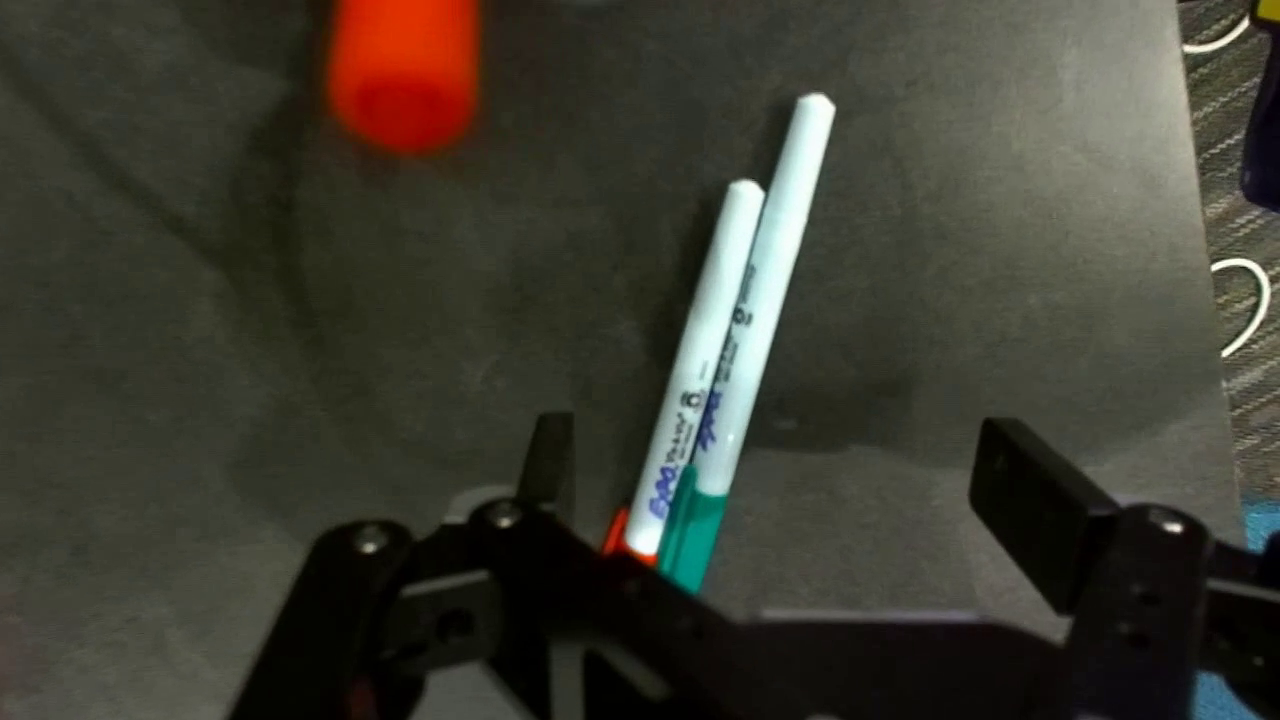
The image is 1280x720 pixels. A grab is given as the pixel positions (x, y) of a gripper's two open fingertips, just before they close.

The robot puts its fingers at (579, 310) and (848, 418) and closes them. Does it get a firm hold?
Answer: Yes

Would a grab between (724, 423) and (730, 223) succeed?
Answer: No

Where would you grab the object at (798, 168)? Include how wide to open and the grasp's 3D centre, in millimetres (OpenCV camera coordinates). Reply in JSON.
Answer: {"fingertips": [[635, 315], [808, 367]], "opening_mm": 43, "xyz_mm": [19, -4, 172]}

